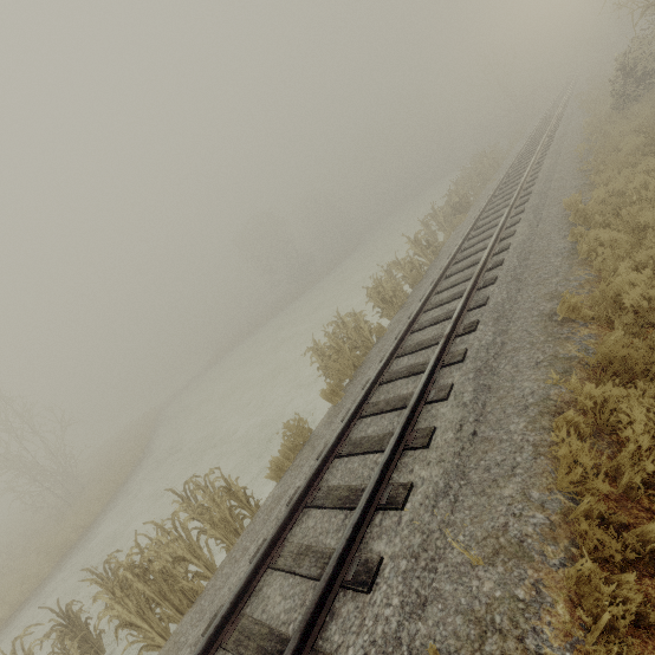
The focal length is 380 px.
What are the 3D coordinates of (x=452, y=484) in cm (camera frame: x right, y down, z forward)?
(151, 190, 466)

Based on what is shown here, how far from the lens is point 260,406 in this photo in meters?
16.6

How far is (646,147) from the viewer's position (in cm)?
1108

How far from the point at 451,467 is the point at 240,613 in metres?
3.27

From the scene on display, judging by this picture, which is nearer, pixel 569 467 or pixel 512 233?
pixel 569 467

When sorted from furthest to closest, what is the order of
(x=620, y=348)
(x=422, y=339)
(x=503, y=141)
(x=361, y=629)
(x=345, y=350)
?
(x=503, y=141), (x=345, y=350), (x=422, y=339), (x=620, y=348), (x=361, y=629)

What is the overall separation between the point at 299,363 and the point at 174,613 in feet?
41.1

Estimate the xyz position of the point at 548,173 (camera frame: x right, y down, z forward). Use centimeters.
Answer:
(848, -595, 1465)

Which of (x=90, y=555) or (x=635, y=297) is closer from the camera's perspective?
(x=635, y=297)

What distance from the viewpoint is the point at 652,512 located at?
3612 millimetres

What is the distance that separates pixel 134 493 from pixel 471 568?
17984 mm

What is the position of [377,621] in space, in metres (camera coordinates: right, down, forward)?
(0.48, 2.82, 3.69)

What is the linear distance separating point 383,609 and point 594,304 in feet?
18.7

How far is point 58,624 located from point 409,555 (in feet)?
25.2

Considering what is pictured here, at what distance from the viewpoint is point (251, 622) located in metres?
4.64

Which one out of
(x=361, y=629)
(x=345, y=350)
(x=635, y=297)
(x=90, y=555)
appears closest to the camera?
(x=361, y=629)

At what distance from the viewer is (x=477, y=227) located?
1413 cm

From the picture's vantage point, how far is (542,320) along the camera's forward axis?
6558 mm

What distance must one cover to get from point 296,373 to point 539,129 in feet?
81.3

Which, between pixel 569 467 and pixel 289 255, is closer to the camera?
pixel 569 467
